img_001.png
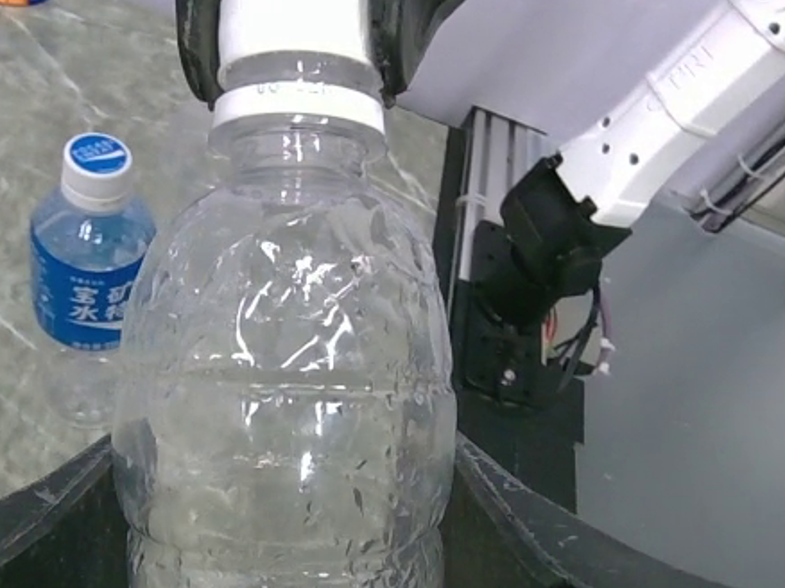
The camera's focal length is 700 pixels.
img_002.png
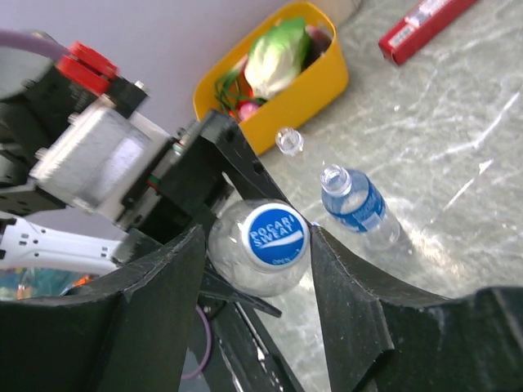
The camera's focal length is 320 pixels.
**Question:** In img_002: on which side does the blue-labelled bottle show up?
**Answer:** Right.

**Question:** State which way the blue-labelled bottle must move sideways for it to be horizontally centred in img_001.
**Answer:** Right.

